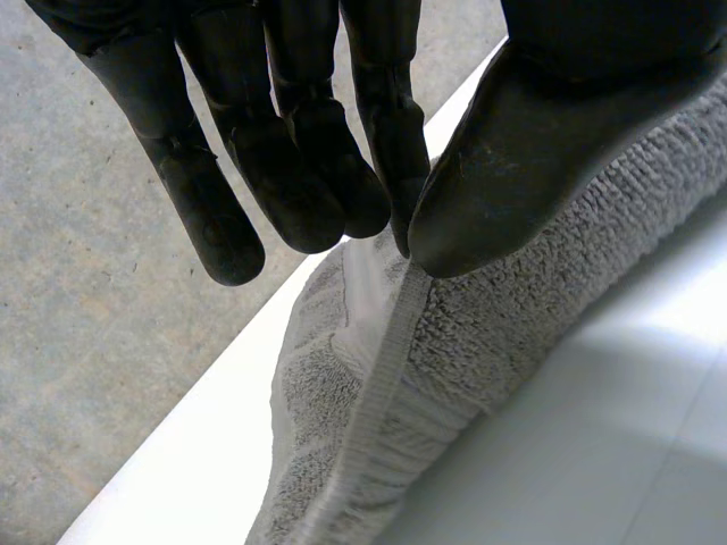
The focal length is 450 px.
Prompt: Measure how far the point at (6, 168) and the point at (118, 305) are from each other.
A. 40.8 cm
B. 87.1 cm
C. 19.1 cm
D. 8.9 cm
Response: C

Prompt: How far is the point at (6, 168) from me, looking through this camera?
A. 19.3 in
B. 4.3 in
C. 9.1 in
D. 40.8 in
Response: A

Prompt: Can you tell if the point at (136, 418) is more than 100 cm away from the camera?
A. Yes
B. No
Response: B

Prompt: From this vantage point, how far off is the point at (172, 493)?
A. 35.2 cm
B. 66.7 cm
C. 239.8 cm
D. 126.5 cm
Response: A

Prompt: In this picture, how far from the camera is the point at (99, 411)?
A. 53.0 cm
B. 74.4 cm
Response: A

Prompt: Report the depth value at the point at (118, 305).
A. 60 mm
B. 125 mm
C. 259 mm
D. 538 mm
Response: D

